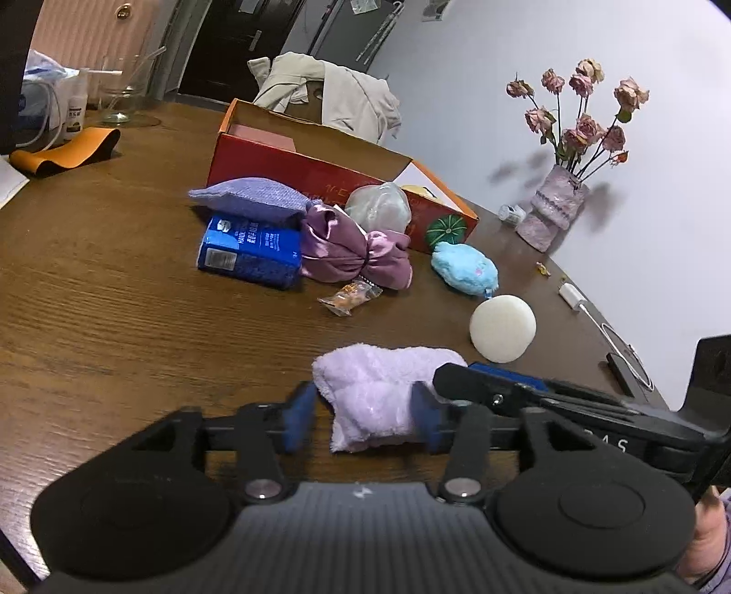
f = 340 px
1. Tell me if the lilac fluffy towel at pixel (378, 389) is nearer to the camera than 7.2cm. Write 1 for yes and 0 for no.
0
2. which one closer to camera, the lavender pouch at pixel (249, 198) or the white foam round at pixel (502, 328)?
Pretty sure it's the lavender pouch.
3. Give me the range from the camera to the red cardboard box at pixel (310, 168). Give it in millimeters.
I'd estimate 312mm.
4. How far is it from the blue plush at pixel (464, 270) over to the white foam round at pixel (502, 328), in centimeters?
Around 11.0cm.
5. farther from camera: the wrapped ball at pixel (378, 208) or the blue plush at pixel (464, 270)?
The more distant is the blue plush.
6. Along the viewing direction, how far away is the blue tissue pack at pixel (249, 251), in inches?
The blue tissue pack at pixel (249, 251) sits about 8.9in away.
